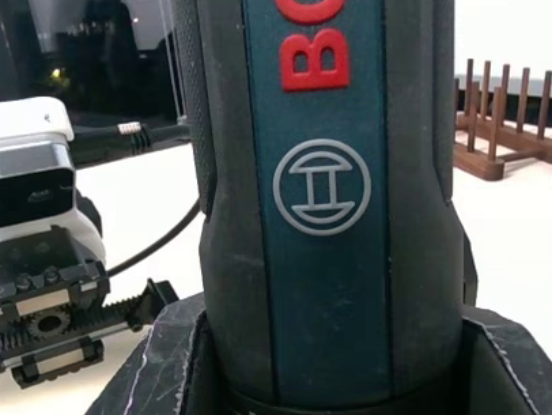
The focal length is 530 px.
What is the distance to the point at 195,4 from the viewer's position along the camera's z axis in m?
0.07

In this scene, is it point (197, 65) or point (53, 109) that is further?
point (53, 109)

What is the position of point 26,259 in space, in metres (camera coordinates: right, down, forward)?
(-0.095, 0.020, 0.203)

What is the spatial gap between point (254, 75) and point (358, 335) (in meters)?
0.03

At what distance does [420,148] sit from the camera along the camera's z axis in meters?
0.07

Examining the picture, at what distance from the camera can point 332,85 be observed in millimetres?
63

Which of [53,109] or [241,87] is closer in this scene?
[241,87]

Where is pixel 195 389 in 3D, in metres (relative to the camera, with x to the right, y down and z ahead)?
(-0.010, 0.022, 0.064)

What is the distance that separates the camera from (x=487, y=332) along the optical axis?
7.3cm

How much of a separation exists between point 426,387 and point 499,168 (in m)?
0.56

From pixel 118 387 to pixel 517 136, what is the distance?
66.1 cm

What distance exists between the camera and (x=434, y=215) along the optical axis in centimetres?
6.7

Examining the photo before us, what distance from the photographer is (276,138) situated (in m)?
0.07

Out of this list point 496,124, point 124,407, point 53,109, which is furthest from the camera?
point 496,124

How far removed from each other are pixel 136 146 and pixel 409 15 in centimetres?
16.9

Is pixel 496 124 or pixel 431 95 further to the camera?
pixel 496 124

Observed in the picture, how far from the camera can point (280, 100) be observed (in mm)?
64

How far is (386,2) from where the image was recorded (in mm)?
63

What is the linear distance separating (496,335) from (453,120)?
0.03 m

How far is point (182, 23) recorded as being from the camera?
6.9 centimetres

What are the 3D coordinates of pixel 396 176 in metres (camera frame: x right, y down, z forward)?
(0.014, -0.004, 0.064)

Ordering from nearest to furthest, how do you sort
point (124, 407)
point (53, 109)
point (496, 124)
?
point (124, 407)
point (53, 109)
point (496, 124)
